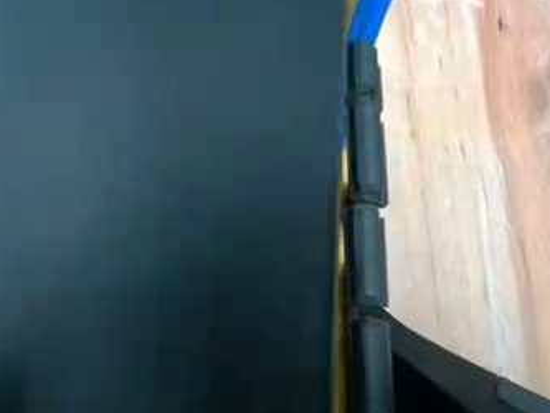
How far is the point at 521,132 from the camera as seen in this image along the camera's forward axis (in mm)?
89

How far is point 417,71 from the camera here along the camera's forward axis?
0.315 feet

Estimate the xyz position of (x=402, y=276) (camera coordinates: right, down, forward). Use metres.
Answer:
(0.018, 0.011, 0.083)

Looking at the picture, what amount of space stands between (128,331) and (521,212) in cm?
6.2

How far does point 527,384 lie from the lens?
3.35 inches

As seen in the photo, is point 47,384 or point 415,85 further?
point 415,85

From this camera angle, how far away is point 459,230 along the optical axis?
8.4 cm

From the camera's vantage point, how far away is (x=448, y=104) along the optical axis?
91 mm

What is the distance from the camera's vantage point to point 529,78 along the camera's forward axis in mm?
95

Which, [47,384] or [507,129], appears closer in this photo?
[47,384]

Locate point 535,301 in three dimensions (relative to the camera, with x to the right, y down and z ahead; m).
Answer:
(0.037, 0.014, 0.082)

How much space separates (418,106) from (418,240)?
2.2 centimetres

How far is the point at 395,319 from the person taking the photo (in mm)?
83

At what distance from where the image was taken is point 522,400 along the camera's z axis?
0.07 metres

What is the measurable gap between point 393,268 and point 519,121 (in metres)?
0.03

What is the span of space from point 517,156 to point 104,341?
0.222 ft

